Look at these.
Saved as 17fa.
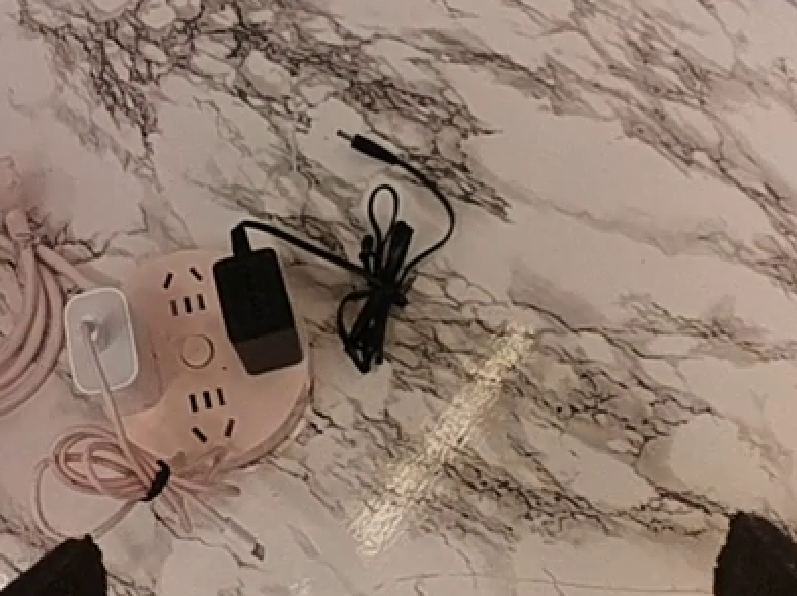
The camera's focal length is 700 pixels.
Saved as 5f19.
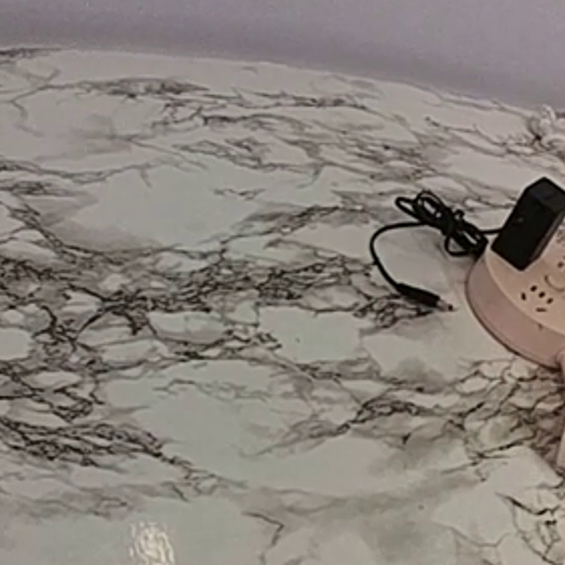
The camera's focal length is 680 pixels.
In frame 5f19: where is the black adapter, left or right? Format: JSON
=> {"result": "right"}
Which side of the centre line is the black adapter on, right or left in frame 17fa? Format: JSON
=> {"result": "left"}
